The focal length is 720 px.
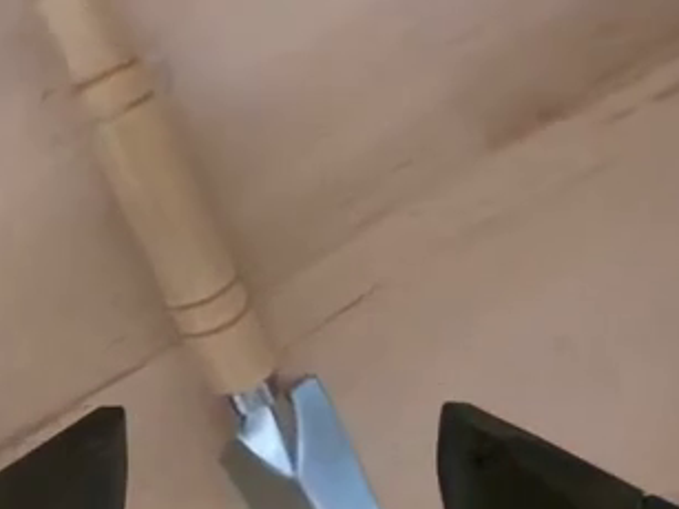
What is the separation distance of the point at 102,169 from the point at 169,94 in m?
0.02

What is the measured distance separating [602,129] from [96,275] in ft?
0.41

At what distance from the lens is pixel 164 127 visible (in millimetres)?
149

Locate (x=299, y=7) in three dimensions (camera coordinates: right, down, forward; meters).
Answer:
(-0.009, -0.054, 0.162)

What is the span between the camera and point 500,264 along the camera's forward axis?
0.18m

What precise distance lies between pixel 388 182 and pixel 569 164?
4.5 cm

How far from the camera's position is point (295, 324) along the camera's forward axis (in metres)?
0.17

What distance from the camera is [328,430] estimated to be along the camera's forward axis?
179mm

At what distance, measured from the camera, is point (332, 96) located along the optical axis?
6.58 inches

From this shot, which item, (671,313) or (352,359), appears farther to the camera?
(671,313)

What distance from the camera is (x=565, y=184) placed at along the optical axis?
0.19 m

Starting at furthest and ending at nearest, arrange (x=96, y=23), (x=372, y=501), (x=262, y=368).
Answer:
(x=372, y=501) → (x=262, y=368) → (x=96, y=23)

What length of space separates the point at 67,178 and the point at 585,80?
12.2 centimetres

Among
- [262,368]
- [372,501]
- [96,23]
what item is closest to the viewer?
[96,23]

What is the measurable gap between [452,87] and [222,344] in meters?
0.08

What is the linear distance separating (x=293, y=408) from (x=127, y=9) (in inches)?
3.90

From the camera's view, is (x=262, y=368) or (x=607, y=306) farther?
(x=607, y=306)

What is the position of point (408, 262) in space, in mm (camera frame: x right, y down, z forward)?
(16, 2, 179)

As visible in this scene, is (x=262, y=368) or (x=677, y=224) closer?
(x=262, y=368)

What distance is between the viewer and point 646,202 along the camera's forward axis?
0.19m

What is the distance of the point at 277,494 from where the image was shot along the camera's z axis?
0.18 metres

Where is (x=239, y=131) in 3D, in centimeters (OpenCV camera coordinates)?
(-2.3, -2.8, 16.3)

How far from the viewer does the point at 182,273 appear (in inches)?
6.07
